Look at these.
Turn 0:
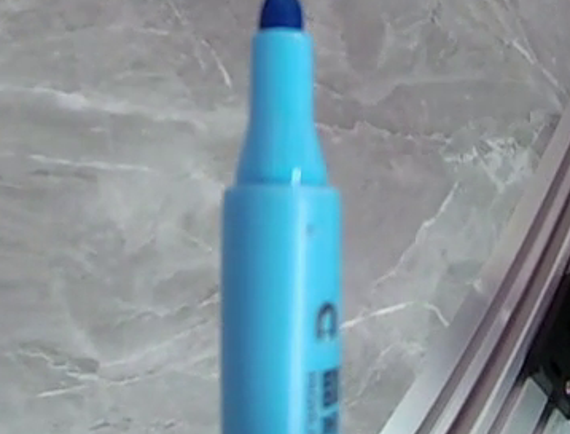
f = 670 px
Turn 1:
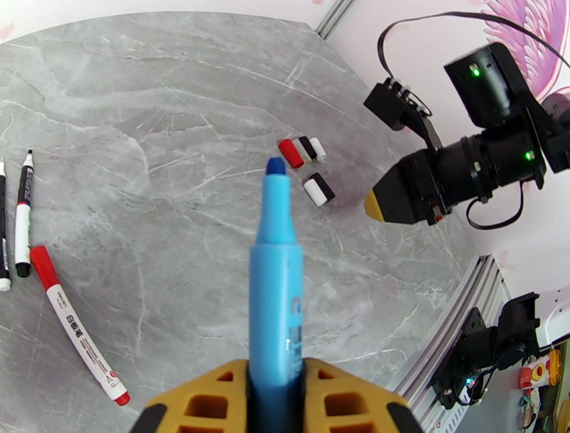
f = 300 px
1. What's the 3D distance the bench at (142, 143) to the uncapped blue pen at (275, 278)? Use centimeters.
27.8 centimetres
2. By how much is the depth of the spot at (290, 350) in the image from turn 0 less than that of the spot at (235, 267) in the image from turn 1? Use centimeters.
20.2 centimetres
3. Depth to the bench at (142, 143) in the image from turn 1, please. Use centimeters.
28.9 centimetres
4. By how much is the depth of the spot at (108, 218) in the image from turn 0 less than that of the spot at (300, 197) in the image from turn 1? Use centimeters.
8.6 centimetres
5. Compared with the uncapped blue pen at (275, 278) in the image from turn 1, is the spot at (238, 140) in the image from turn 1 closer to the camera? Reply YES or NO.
NO
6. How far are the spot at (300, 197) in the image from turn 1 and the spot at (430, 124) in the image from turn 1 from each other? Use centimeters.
17.4 centimetres
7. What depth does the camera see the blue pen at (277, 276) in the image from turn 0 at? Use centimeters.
7.7 centimetres
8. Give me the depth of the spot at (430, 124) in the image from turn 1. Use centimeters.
26.3 centimetres
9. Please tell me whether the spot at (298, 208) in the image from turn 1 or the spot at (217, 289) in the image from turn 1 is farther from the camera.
the spot at (298, 208) in the image from turn 1
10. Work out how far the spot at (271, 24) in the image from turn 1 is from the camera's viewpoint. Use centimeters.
56.5 centimetres
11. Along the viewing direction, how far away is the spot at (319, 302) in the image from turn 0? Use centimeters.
7.9 centimetres
